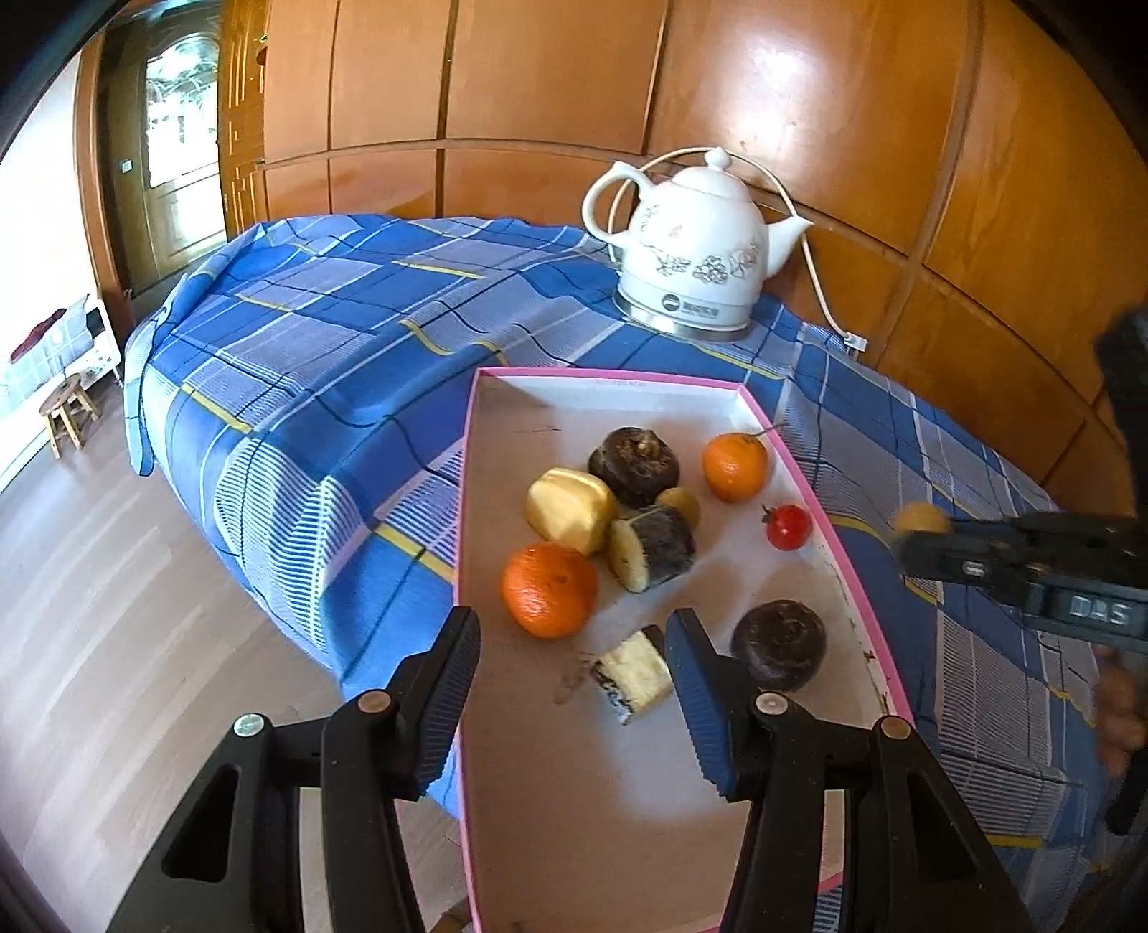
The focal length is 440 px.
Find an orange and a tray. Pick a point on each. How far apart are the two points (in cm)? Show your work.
Orange: pixel (547, 581), depth ≈ 16.3 cm
Tray: pixel (595, 824), depth ≈ 13.1 cm
Difference across the image ≈ 9.1 cm
Depth difference = 16.3 - 13.1 = 3.2 cm
Straight-line distance = sqrt(difference across the image^2 + depth difference^2) = sqrt(9.1^2 + 3.2^2) = 9.6 cm
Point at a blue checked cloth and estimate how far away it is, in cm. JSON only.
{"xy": [296, 393], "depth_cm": 28.0}
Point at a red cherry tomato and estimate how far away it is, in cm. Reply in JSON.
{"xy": [787, 522], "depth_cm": 21.9}
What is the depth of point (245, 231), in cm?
47.8
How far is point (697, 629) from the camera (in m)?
0.105
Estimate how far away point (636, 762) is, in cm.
15.0
